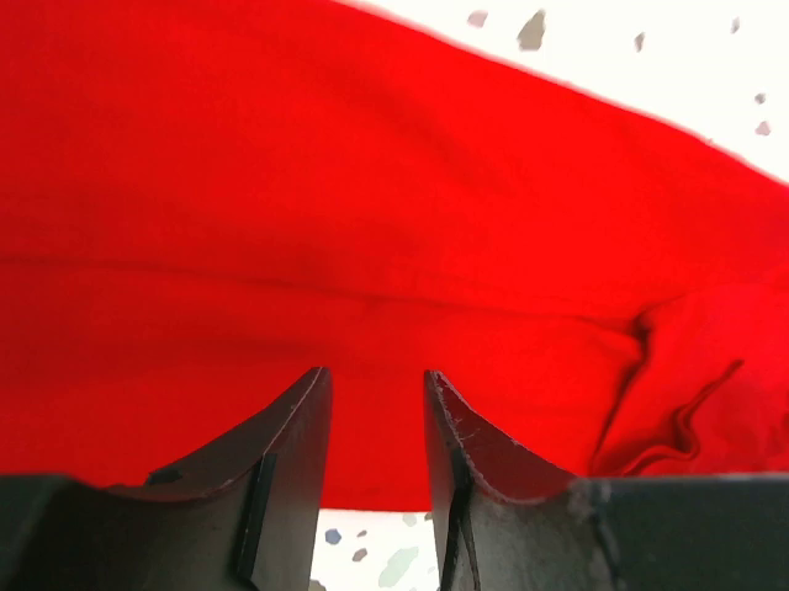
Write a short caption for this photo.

Gripper above fabric on a speckled surface

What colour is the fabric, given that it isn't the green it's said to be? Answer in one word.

Red

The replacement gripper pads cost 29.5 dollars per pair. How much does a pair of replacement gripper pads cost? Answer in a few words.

29.5 dollars

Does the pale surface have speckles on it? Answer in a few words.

Yes, it has speckles

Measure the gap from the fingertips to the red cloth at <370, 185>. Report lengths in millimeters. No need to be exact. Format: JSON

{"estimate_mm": 101}

